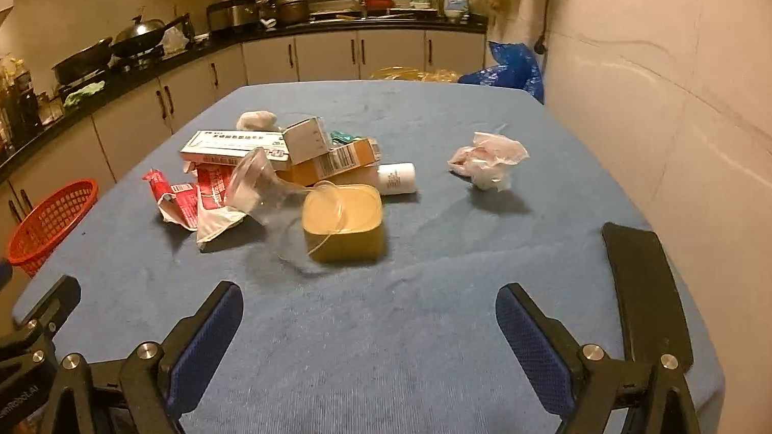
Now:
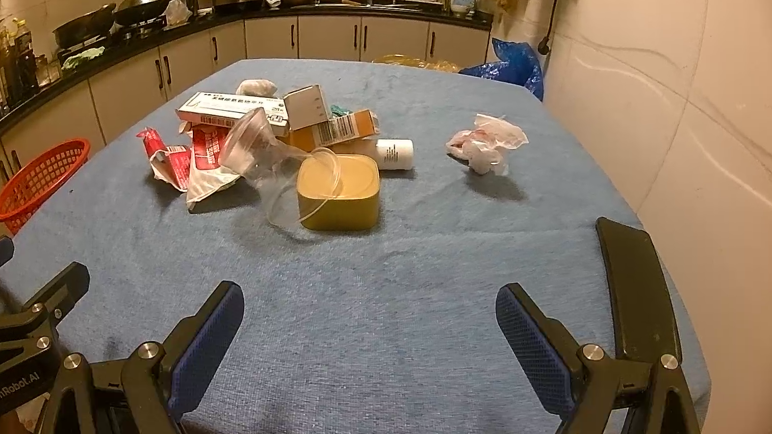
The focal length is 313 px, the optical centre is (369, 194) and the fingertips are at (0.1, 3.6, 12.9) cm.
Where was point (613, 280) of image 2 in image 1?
[620, 285]
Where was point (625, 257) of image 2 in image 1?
[632, 261]
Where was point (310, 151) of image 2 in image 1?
[312, 185]
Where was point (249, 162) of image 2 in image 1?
[254, 200]
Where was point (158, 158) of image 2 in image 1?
[166, 199]
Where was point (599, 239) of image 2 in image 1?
[606, 246]
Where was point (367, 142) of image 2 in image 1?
[369, 168]
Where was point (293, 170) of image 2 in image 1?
[298, 205]
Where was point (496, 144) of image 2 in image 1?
[497, 161]
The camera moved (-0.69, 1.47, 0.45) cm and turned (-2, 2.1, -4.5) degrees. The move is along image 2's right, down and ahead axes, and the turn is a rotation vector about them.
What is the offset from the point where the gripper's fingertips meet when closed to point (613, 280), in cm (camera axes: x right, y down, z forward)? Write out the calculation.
In image 1: (620, 285)
Lens distortion: too large to triangulate
Depth by eye ≈ 19.0 cm
Right of the camera ≈ 19.8 cm
Down from the camera ≈ 7.0 cm
From the fingertips = (right, down, depth) − fingertips = (19.8, 7.0, 19.0) − (0.1, 3.6, 12.9) = (19.7, 3.4, 6.1) cm
Between the fingers? no
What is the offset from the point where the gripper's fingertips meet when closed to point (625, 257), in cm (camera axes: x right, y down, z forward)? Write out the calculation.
In image 1: (632, 261)
Lens distortion: too large to triangulate
Depth by eye ≈ 20.8 cm
Right of the camera ≈ 23.1 cm
Down from the camera ≈ 5.7 cm
From the fingertips = (right, down, depth) − fingertips = (23.1, 5.7, 20.8) − (0.1, 3.6, 12.9) = (23.0, 2.1, 7.9) cm
Between the fingers? no
